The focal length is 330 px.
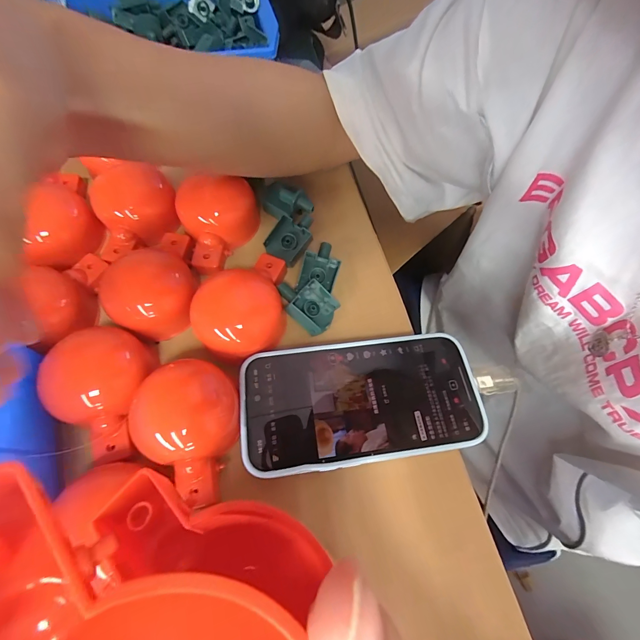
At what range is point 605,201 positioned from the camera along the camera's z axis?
196mm

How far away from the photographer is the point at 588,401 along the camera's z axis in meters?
0.228

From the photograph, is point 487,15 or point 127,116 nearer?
point 127,116

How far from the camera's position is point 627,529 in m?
0.338

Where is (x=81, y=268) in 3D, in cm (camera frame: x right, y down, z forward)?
(-17.5, -3.8, 24.5)

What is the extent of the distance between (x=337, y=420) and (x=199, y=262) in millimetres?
152

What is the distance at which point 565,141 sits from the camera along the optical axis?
0.212 meters

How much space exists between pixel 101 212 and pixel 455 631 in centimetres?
33.9

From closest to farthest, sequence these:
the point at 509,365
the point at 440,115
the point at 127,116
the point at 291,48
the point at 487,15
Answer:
the point at 127,116
the point at 487,15
the point at 440,115
the point at 509,365
the point at 291,48

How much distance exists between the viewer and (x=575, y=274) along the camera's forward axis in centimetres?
22.7

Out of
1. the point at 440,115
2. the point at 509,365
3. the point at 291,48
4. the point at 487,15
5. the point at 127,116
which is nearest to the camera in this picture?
the point at 127,116

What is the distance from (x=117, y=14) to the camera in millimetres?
377

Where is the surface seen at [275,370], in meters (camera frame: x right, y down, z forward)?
(-0.029, 0.033, 0.216)

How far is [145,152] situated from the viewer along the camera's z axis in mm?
159

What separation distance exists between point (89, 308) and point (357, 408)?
0.662 feet

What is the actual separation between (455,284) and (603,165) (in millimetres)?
193

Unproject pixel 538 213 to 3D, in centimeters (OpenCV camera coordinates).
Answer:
(17.2, -8.4, 26.4)

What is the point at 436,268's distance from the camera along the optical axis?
22.70 inches

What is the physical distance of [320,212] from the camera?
284 millimetres

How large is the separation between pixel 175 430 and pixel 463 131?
0.272 metres

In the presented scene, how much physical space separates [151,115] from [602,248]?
258 millimetres

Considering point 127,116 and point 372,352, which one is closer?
point 127,116

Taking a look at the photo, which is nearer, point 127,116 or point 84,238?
point 127,116
